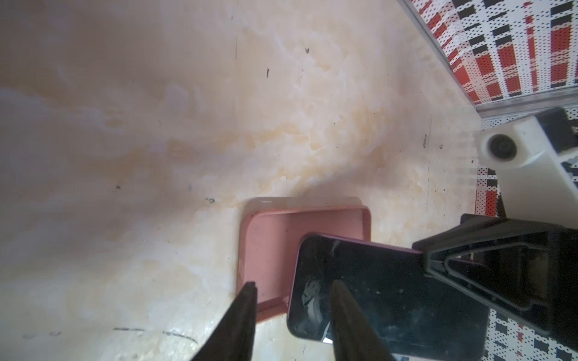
**Would the phone sit on the left once the photo is rotated through 180 degrees?
[A] yes [B] no**
A

**Pulling the phone toward the side edge of the photo it's closest to: left or right?
[A] right [B] left**
A

